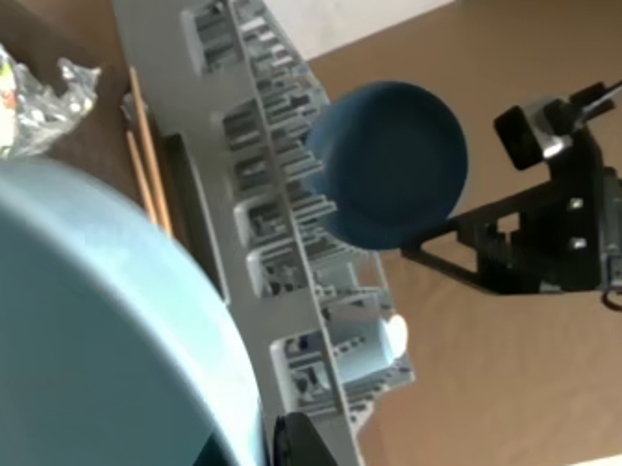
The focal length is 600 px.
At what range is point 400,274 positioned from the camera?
1.077 meters

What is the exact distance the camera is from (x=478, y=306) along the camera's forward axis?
1047mm

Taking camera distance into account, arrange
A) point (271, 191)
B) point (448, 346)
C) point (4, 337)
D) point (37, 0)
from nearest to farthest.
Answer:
point (4, 337), point (37, 0), point (271, 191), point (448, 346)

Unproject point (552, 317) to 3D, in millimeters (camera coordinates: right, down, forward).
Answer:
(396, 139, 1020)

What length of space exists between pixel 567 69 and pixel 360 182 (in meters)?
0.510

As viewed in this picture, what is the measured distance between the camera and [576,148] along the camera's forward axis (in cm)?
38.7

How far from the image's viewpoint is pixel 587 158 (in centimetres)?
38.2

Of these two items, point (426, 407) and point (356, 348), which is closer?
point (356, 348)

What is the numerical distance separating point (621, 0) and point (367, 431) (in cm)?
82.7

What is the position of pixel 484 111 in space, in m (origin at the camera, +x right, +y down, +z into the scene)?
(0.299, -0.211, 1.071)

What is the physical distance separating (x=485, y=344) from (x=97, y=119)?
0.818 meters

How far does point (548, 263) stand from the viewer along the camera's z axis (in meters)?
0.336

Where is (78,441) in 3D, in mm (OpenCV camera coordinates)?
(-47, 42, 119)

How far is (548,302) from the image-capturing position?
1.023 metres

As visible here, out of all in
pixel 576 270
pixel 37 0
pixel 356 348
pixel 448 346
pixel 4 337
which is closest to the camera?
pixel 4 337

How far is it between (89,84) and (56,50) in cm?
8.3

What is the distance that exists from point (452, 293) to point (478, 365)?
0.129m

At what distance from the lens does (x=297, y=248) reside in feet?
1.503

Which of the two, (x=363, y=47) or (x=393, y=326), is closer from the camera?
(x=393, y=326)

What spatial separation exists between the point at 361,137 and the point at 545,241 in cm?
43.9

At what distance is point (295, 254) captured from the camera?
459 mm

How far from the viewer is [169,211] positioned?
0.463 metres

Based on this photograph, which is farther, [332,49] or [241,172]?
[332,49]
